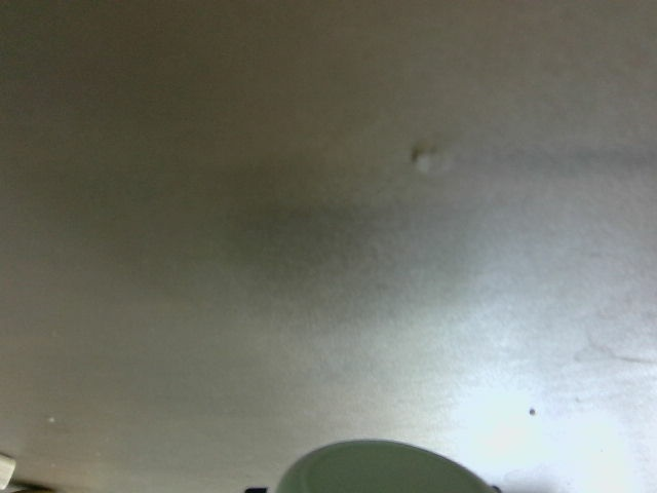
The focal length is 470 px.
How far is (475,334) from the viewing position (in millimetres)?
130

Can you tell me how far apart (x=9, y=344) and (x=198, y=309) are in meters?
0.07

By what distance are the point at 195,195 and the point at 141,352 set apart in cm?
8.1

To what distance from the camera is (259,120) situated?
0.244ft

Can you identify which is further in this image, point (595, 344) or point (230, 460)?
point (230, 460)

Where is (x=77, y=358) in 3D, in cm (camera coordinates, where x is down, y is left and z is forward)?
(3.7, 8.2, 15.4)

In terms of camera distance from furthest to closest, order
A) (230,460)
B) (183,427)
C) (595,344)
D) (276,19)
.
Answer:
(230,460)
(183,427)
(595,344)
(276,19)

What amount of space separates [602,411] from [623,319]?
0.244 ft

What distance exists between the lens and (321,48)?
0.210 ft

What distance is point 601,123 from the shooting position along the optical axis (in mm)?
72

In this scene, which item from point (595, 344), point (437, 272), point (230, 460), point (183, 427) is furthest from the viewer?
point (230, 460)

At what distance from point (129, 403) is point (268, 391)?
6.0 cm

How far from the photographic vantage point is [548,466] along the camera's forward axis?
0.25m

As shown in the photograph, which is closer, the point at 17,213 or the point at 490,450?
the point at 17,213

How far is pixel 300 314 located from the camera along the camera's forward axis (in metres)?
0.12

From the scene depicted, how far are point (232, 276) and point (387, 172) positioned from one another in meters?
0.05

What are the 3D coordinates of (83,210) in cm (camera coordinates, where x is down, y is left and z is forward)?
(-0.7, 4.8, 9.3)

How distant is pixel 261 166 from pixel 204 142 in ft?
0.03

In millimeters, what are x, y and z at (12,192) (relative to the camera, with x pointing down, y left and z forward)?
(-10, 60, 90)

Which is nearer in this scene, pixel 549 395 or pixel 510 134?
pixel 510 134

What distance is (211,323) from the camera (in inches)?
5.13

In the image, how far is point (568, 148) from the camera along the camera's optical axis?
0.251ft

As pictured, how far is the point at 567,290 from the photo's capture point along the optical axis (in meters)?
0.11
